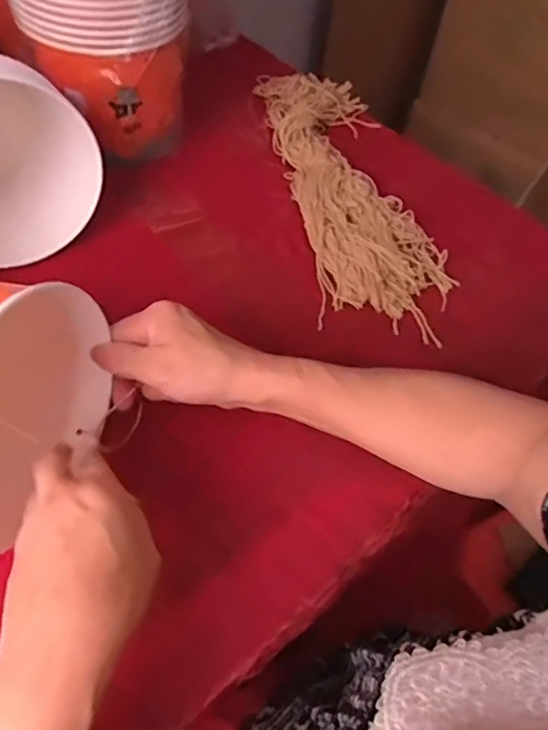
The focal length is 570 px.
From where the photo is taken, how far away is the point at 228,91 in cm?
74.2

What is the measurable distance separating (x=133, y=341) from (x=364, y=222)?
0.29m

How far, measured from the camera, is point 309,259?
1.859 ft

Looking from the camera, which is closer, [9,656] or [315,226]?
[9,656]

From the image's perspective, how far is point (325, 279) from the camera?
554mm

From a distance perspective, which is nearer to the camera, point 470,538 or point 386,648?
point 386,648

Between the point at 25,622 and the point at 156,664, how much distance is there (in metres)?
0.12

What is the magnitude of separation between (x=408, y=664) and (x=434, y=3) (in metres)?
1.37

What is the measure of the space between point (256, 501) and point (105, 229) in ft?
1.01

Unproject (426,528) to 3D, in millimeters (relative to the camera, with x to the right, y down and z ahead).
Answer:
(199, 213, 749)

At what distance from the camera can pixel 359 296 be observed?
0.54m

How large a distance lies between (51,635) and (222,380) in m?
0.19

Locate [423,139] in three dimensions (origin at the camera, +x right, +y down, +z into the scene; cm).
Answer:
(40.4, -60.8, 155.1)

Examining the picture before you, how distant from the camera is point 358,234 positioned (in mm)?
565

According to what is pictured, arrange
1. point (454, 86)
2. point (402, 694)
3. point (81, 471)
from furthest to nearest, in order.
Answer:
point (454, 86) → point (81, 471) → point (402, 694)

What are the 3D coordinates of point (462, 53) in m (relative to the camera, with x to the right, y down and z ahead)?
(0.448, -0.740, 1.365)

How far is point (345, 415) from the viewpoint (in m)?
0.41

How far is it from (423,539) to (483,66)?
1191 mm

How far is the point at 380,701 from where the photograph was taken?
1.009 feet

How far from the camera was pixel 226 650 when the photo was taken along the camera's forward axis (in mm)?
365

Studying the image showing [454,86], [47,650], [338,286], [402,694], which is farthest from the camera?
[454,86]

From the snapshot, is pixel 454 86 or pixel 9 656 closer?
pixel 9 656

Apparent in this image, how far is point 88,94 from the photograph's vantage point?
563mm
